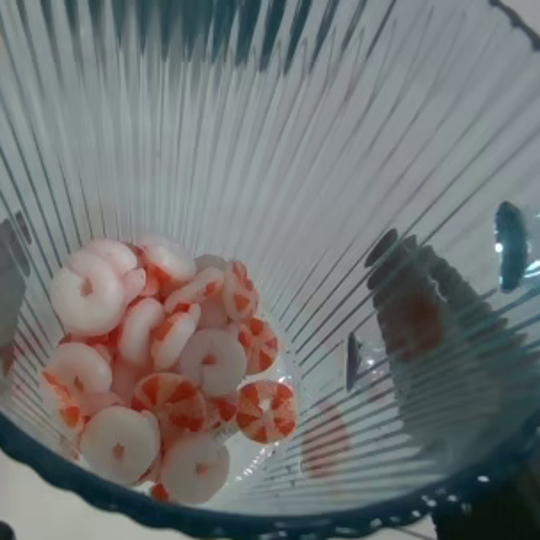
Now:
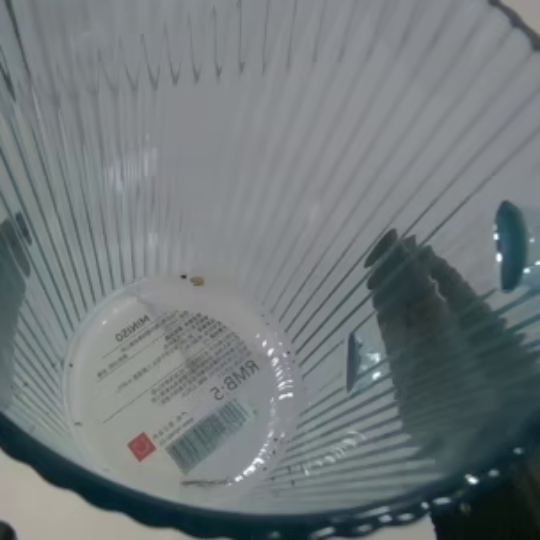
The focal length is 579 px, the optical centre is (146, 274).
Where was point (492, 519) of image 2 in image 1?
on the gripper
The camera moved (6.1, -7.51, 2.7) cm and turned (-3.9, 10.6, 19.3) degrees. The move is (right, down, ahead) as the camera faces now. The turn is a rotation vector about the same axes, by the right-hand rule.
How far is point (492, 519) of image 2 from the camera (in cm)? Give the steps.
Match in image 1: it moves with the camera, so can't triangulate
Estimated depth ≈ 7.8 cm
